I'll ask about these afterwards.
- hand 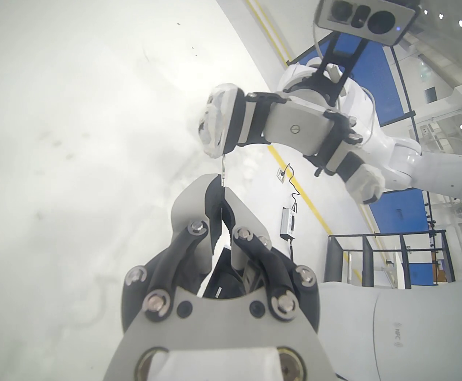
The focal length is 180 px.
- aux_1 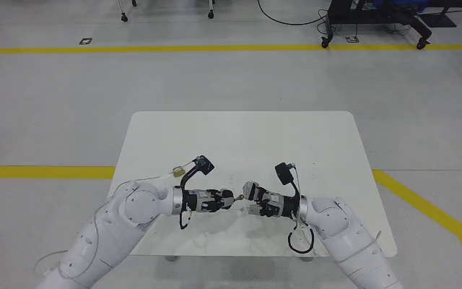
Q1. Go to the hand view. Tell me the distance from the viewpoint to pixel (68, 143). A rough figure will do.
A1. It's about 0.2 m away.

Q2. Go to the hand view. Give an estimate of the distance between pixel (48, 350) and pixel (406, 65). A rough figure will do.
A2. roughly 3.5 m

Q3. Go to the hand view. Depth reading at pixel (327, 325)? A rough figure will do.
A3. Approximately 0.4 m.

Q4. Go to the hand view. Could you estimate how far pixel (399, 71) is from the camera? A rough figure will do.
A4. Roughly 2.1 m from the viewpoint.

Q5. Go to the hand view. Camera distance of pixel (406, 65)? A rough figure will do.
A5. 2.0 m or so.

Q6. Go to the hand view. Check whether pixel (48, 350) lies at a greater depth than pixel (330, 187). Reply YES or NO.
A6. NO

